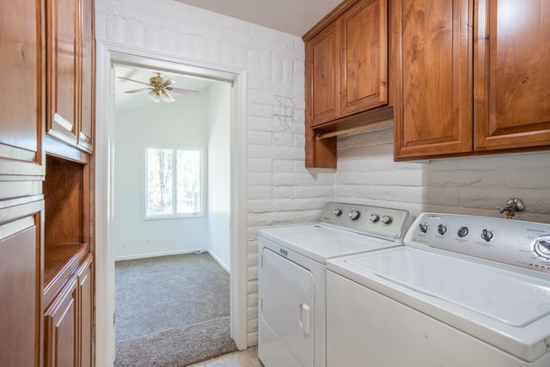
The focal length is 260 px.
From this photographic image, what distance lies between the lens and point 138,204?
14.8 feet

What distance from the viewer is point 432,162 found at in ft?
4.99

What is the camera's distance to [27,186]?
624mm

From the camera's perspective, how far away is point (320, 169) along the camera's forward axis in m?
2.23

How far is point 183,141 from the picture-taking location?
4.82 m

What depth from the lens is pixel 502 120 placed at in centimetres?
95

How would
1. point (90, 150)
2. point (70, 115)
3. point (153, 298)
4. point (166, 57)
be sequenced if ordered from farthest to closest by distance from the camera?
point (153, 298), point (166, 57), point (90, 150), point (70, 115)

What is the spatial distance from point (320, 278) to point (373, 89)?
43.5 inches

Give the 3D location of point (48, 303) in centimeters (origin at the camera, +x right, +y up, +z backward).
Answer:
(-72, -38, -82)

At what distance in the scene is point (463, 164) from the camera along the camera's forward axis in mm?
1390

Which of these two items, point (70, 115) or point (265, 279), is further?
point (265, 279)

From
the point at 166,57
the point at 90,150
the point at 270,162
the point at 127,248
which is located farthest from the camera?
the point at 127,248

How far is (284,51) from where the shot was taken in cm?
210

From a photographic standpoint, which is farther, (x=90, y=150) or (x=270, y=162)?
(x=270, y=162)

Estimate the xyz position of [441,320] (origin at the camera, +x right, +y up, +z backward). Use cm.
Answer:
(46, -38, -72)

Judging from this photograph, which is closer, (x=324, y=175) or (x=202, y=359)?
(x=202, y=359)

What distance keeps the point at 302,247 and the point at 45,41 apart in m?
1.24

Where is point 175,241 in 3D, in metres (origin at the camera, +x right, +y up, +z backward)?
(-1.80, -1.06, -4.71)

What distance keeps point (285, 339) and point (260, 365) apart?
1.63ft

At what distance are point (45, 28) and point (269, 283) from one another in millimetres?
1551

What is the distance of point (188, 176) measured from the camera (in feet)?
16.2

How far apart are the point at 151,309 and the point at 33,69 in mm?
2576

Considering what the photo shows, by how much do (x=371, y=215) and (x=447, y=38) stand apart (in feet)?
3.27
